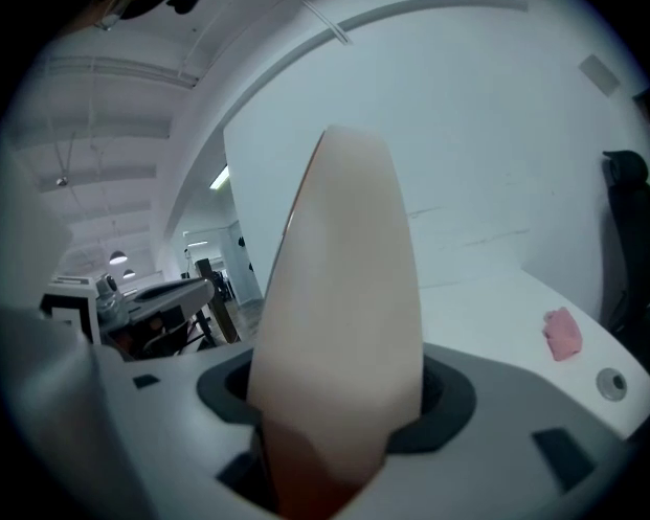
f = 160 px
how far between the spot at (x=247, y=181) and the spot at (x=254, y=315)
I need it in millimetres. 3151
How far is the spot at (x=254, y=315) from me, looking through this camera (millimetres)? 3285
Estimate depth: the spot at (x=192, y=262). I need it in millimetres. 3758
